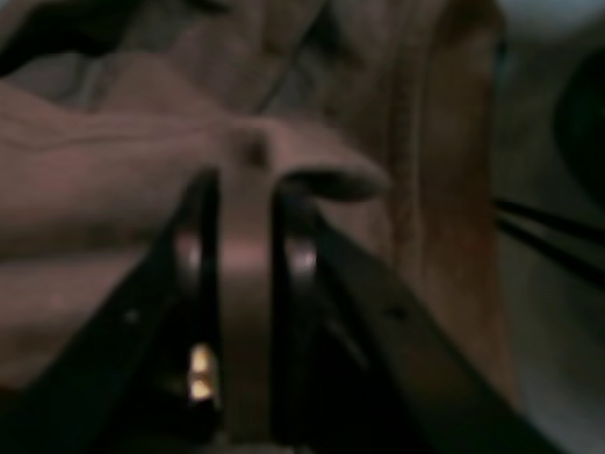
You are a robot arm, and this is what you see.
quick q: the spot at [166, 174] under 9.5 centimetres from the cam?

No

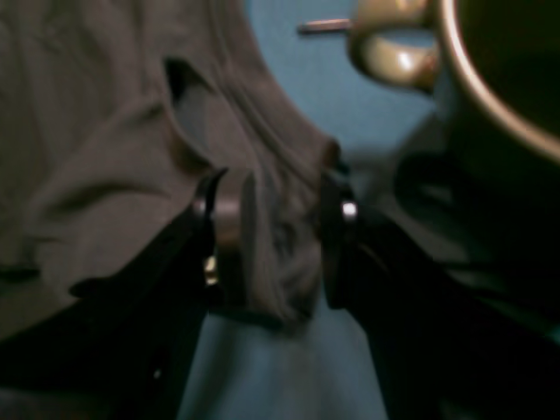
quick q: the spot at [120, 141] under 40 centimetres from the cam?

Yes

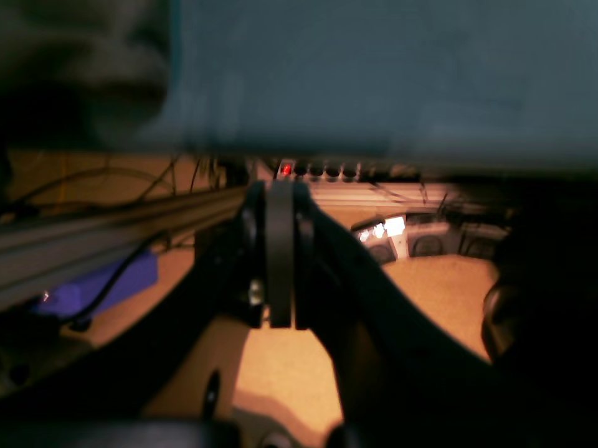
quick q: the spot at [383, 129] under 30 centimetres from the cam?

Yes

